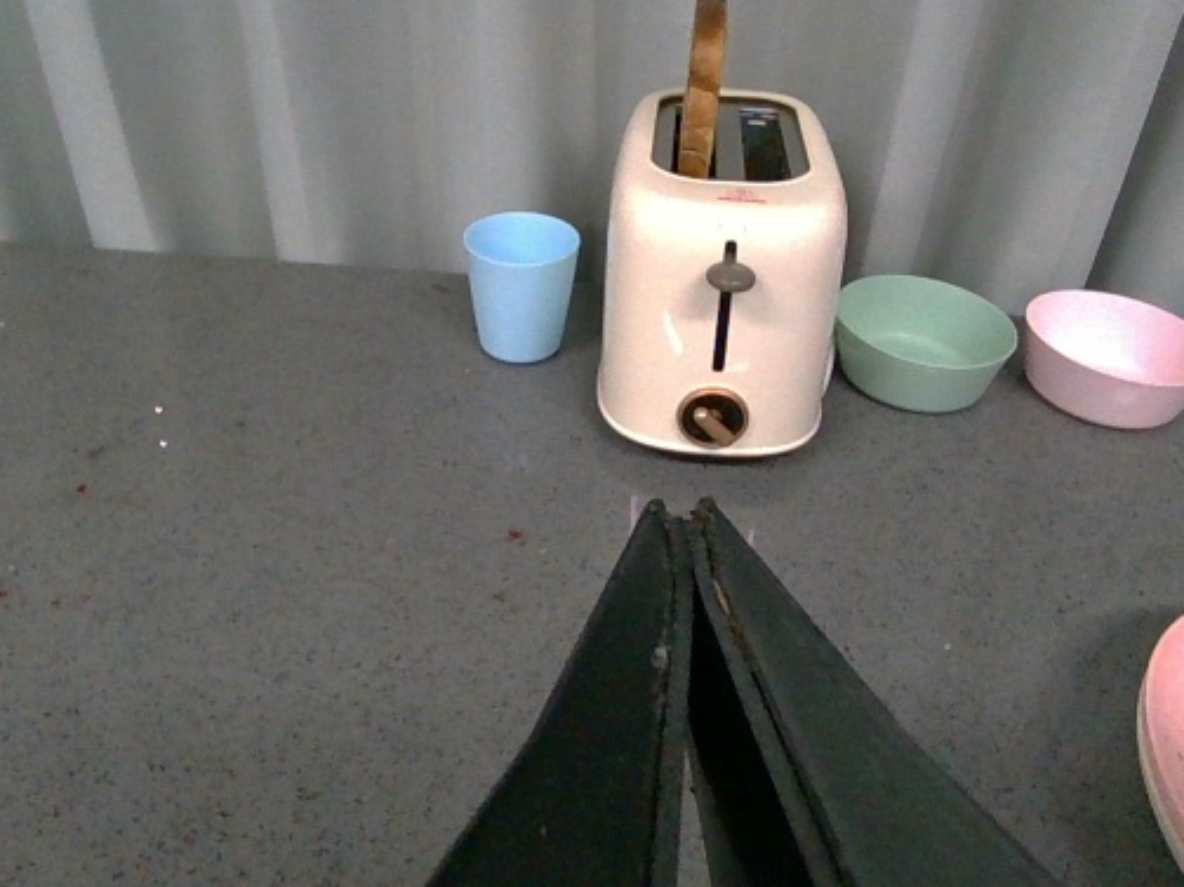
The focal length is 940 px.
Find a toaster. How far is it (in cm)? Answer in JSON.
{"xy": [721, 264], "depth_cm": 47.4}
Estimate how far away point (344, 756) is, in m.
0.389
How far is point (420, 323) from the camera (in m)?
0.697
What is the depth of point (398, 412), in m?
0.598
